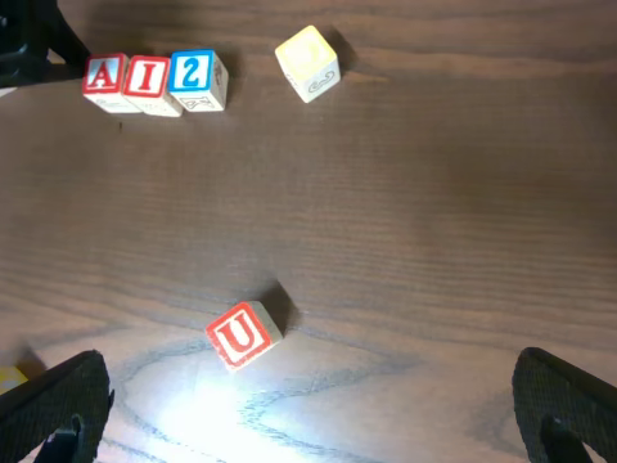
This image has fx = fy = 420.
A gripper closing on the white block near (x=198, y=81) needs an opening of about 4.1 cm.
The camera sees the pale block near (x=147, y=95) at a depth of 27.3 cm.
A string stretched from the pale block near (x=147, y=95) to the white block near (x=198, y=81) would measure 3.6 cm.
